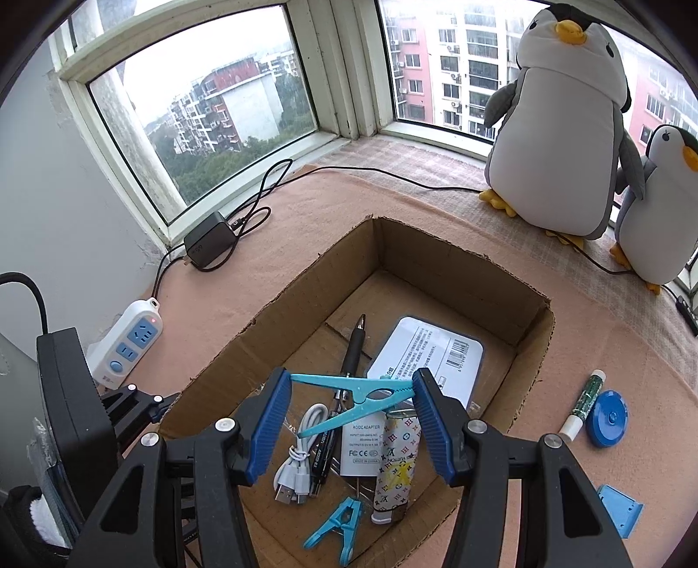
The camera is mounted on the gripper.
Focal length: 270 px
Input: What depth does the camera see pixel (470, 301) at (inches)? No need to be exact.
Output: 8 in
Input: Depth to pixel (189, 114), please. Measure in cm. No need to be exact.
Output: 29 cm
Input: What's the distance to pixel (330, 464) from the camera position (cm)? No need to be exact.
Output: 16 cm
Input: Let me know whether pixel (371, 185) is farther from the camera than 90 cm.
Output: No
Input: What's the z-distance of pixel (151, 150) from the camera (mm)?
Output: 283 mm
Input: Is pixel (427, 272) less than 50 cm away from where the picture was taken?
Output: Yes
